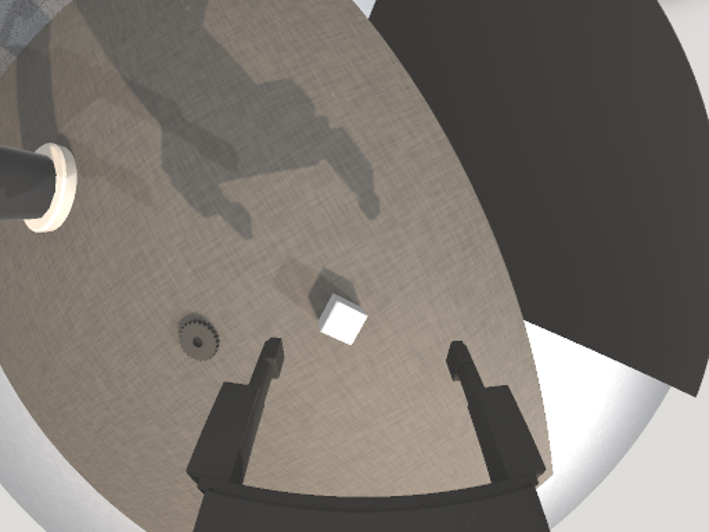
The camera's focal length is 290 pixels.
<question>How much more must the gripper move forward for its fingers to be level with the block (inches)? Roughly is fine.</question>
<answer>2 in</answer>
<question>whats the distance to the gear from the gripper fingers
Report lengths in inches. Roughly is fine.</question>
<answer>6 in</answer>
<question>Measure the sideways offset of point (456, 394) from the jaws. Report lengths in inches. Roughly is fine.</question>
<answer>right: 4 in</answer>
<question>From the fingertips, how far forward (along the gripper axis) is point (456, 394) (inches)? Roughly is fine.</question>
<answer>3 in</answer>
